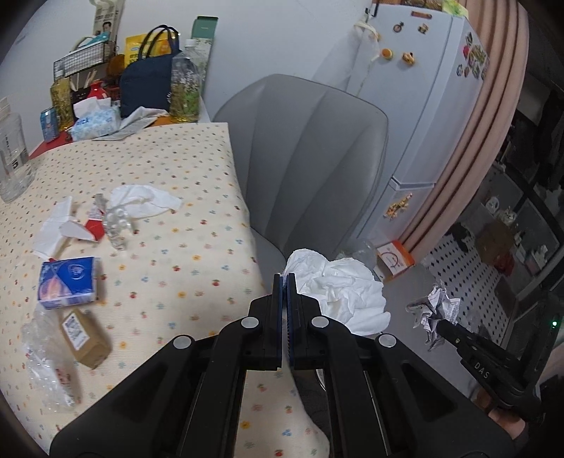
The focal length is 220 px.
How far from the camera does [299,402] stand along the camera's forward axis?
0.14m

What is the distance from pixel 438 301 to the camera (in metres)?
0.19

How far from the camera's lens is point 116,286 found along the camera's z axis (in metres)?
0.17

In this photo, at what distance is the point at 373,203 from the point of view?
99.4 centimetres

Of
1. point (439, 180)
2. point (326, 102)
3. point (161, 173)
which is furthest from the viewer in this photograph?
point (439, 180)

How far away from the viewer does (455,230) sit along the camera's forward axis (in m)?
1.83

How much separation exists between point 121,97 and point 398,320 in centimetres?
154.8

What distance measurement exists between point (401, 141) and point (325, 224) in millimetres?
627

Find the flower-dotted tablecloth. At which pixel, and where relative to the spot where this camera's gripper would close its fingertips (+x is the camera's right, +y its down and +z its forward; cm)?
[169,169], offset (-19.1, -13.0, 19.5)

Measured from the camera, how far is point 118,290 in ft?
0.55

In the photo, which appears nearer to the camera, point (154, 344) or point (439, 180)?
point (154, 344)

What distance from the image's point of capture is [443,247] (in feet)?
5.20

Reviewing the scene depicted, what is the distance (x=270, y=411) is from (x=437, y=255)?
1.90 metres

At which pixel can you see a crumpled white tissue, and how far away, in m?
[338,292], 0.132 m

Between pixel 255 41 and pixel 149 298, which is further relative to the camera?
pixel 255 41

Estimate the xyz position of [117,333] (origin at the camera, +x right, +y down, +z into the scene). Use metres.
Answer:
(-0.152, 0.100, 0.138)

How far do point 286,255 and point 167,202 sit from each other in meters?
0.41

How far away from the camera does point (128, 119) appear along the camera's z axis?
42.8cm

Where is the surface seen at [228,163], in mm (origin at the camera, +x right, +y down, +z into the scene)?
(-98, -115, 383)
